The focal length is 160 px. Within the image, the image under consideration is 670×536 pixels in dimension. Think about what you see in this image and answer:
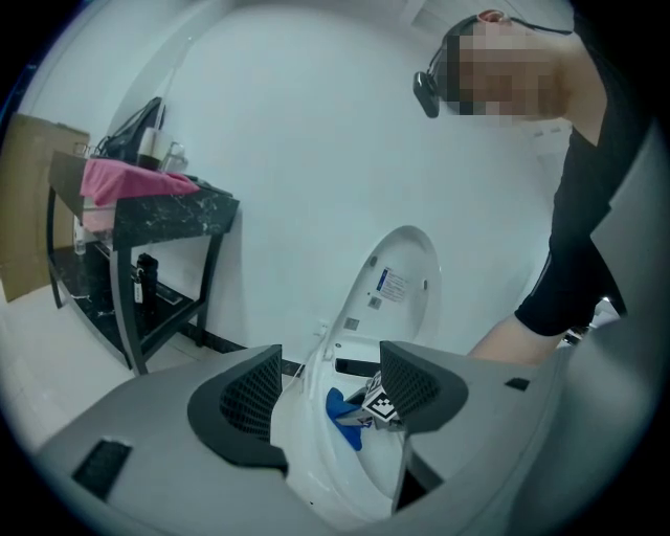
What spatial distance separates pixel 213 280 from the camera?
0.733 meters

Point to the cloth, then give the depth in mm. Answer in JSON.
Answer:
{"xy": [342, 409], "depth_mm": 305}

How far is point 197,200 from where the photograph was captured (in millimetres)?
365

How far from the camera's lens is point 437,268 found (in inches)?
23.16

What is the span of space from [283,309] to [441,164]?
1.112m

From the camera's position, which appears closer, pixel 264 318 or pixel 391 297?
pixel 391 297

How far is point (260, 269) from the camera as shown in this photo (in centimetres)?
73.7

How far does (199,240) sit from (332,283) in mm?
721

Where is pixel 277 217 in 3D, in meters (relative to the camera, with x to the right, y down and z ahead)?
(-0.261, -0.228, 0.680)

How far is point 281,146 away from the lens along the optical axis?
590 millimetres

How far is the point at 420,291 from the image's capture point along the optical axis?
0.604 m

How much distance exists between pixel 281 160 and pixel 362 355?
880 mm

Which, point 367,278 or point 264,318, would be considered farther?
point 264,318

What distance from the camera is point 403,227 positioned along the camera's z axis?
537mm

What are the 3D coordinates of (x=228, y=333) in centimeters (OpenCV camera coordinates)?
(-65.1, 40.6, 81.9)

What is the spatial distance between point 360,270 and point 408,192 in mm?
471

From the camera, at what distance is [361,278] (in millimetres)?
538
